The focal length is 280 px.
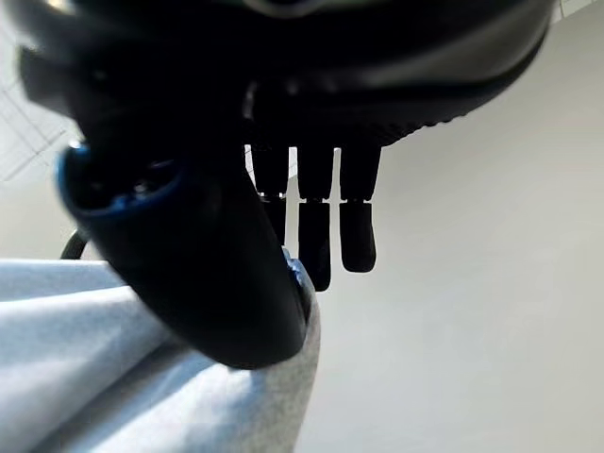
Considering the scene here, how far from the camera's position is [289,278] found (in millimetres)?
77

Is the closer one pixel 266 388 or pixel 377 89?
pixel 377 89

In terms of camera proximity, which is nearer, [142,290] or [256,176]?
[142,290]

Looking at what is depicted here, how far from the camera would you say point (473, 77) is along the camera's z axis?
62mm

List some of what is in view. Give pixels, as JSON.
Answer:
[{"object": "cloth", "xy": [113, 377]}]

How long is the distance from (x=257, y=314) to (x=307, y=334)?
0.034 metres

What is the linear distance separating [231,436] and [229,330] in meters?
0.049

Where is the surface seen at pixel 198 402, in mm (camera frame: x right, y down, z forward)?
(-37, 60, 104)

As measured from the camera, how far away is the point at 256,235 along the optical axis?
6.5 cm

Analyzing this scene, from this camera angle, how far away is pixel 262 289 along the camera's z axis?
0.228 ft

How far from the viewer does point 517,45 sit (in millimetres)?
60

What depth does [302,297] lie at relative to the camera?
0.095 m

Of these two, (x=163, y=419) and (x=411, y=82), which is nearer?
(x=411, y=82)

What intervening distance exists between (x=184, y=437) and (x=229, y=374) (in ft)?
0.076

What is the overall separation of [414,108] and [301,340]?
70 millimetres

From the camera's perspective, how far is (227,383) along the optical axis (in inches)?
4.15

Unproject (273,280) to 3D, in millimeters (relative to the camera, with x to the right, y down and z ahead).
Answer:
(-7, 11, 71)

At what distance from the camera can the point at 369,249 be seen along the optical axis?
0.481 ft
